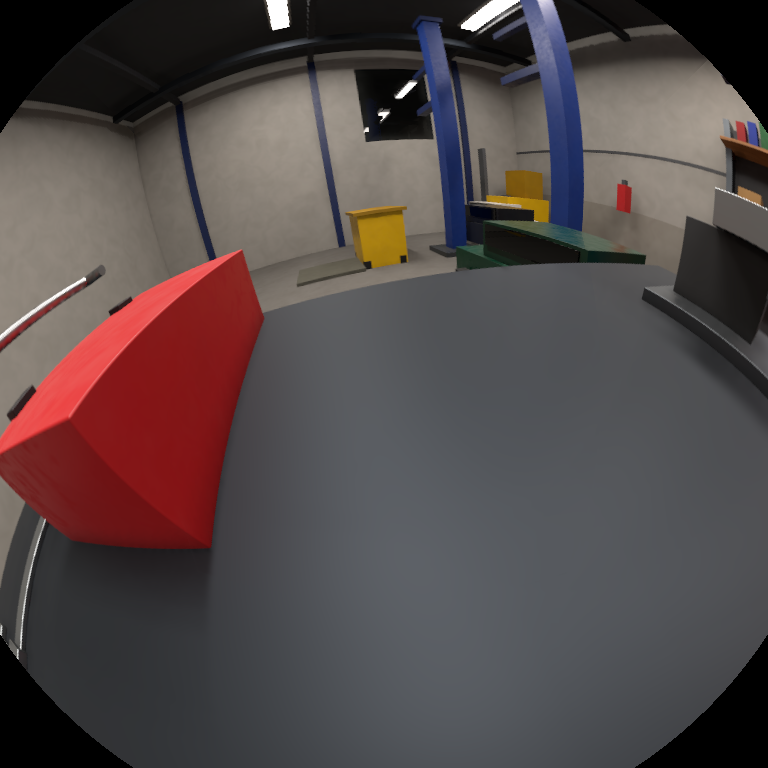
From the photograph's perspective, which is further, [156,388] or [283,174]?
[283,174]

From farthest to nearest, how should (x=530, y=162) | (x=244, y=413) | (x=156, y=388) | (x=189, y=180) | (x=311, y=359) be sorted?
(x=530, y=162)
(x=189, y=180)
(x=311, y=359)
(x=244, y=413)
(x=156, y=388)

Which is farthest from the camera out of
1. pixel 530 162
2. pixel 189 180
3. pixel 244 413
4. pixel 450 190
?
pixel 530 162

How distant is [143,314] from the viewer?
177mm

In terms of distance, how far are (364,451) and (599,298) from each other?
514 millimetres

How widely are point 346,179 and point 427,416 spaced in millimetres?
6457

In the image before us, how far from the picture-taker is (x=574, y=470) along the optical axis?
16.9 centimetres

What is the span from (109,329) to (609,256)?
5.815ft

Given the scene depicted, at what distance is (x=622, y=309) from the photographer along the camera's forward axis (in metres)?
0.360

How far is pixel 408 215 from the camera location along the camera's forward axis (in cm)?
561.3

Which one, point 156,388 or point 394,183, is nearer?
point 156,388

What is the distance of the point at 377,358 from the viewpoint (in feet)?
1.043

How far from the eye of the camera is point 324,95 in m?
3.439

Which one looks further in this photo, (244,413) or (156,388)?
(244,413)

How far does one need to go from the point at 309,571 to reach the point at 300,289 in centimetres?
374.8

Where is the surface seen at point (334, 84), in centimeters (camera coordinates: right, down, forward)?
(-105.2, -636.2, 329.6)

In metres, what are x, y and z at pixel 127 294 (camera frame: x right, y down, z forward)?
(-4.795, -1.673, 3.385)

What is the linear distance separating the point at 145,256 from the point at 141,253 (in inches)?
6.07

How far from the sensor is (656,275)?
0.541 metres

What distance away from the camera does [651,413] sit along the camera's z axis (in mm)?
187

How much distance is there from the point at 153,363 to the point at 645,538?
0.368 m

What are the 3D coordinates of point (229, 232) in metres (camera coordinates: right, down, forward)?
(-3.444, -3.377, 4.848)

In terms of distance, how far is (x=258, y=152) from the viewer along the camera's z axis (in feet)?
12.948
